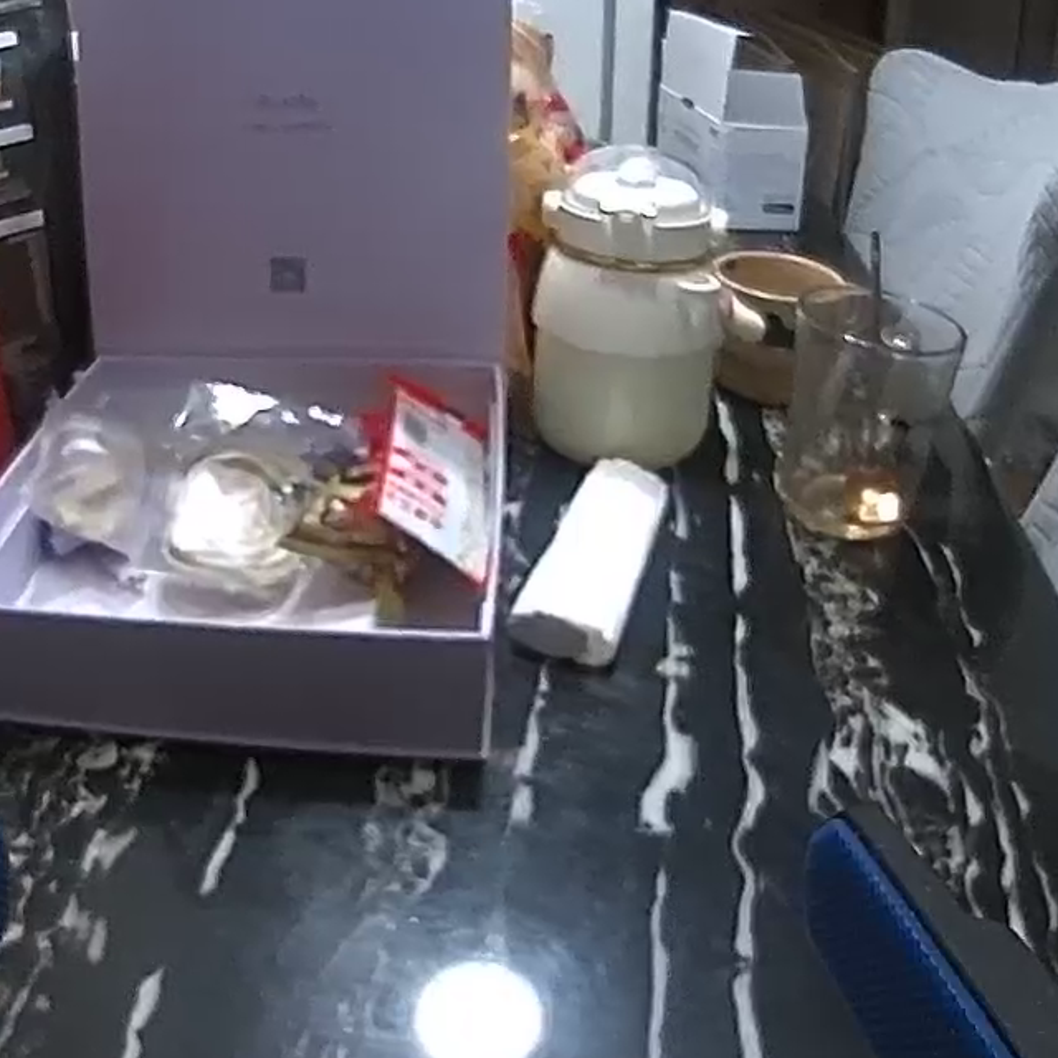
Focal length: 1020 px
<question>Imagine looking back at the camera from the far side of the scene. Would the red snack pouch be on your left or right compared to the white rolled pack?</question>
<answer>Right</answer>
<question>Packing a shelf left to right in the order shown in the photo, does the white rolled pack go in before or after the red snack pouch?</question>
<answer>After</answer>
